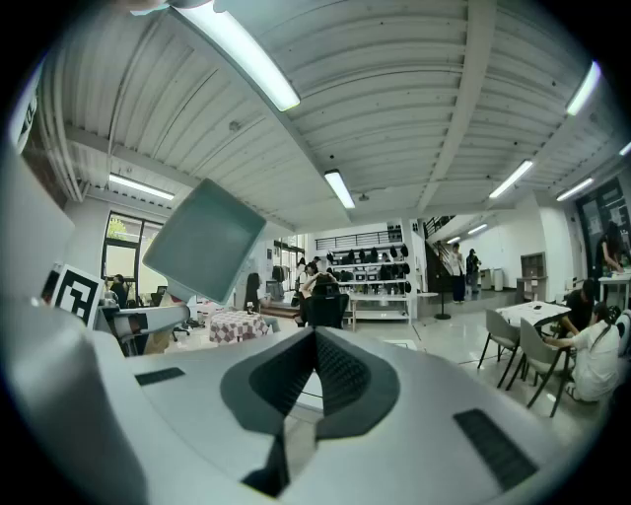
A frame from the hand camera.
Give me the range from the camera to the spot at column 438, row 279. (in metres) About 3.06 meters.
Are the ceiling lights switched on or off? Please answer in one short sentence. The ceiling lights are switched on.
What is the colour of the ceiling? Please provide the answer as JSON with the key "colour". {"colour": "white"}
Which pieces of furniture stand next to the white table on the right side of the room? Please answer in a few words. Grey chairs
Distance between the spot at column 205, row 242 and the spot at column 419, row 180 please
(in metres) About 3.42 meters.
